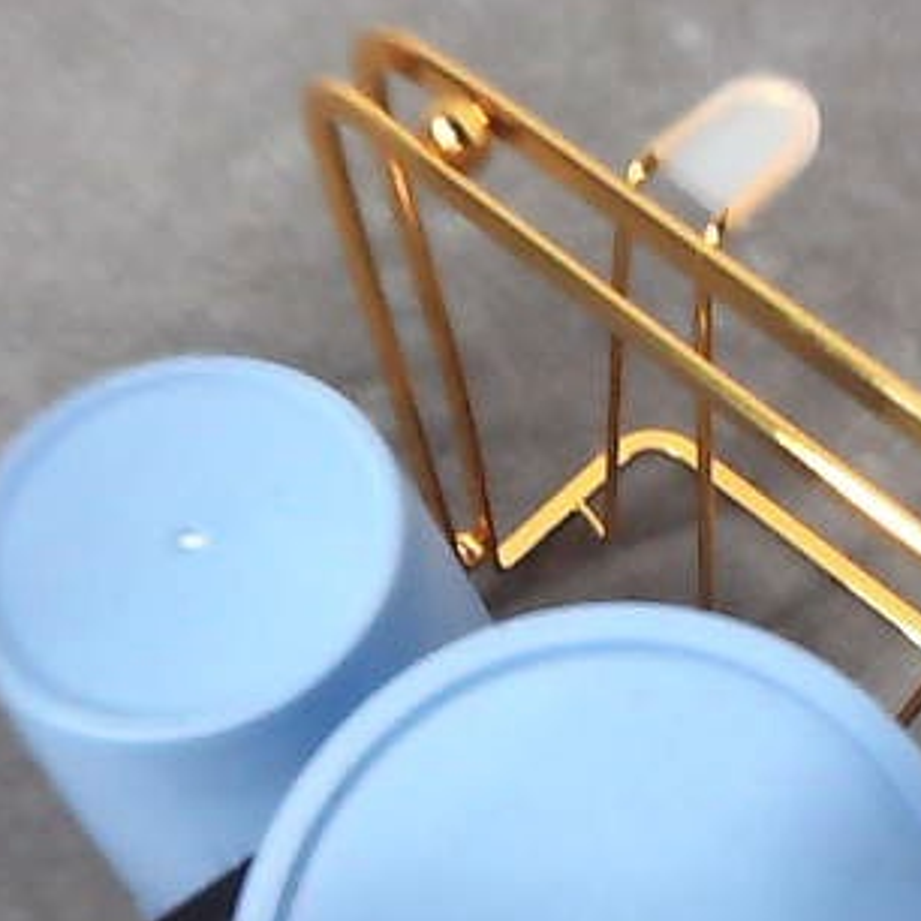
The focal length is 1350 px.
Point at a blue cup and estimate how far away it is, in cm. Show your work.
Location: (200, 555)
Opposite edges: (15, 725), (392, 461)
Apparent size = sqrt((392 - 15)**2 + (725 - 461)**2) = 460 px
Actual size ~ 5.6 cm
Depth = focal length * actual size / apparent size = 1350 * 5.6 / 460 = 16.4 cm
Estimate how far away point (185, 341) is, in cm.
36.4
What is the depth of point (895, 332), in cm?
35.5
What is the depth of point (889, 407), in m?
0.164
